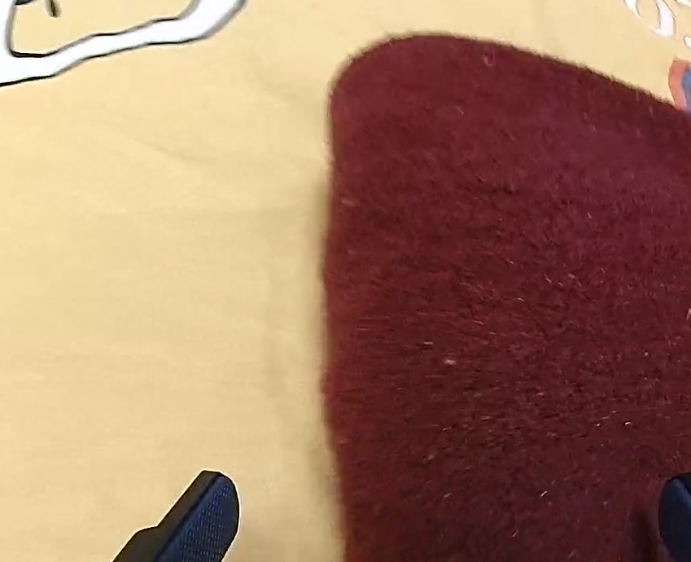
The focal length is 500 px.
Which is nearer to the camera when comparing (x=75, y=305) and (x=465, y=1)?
(x=75, y=305)

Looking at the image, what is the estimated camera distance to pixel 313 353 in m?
0.19

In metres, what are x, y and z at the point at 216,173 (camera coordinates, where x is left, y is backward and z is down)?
(0.061, -0.228, -0.050)

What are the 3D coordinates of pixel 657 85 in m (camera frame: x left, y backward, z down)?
(-0.198, -0.269, -0.137)

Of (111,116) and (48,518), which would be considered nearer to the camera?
(48,518)

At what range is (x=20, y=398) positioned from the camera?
0.598 feet

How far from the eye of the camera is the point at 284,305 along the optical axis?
0.20 meters

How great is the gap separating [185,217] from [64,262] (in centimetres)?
6.3

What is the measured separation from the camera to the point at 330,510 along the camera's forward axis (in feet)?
0.54

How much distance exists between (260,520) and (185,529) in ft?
0.28

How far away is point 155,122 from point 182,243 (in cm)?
7.8

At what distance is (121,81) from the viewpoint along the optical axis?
0.26 m

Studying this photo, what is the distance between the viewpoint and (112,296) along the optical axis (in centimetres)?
20.3

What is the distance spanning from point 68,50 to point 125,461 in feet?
0.87

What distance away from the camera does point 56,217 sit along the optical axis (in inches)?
8.66

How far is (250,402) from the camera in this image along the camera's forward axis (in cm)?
18.5

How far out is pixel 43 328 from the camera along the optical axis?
0.645ft

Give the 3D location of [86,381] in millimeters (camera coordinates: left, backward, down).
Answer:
(110, -188, 38)

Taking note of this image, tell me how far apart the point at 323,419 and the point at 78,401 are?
4.11 inches

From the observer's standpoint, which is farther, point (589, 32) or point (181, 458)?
point (589, 32)

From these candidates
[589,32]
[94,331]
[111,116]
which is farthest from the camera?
[589,32]

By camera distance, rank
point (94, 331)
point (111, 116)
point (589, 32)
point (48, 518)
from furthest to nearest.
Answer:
point (589, 32), point (111, 116), point (94, 331), point (48, 518)

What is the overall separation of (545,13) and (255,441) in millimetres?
321
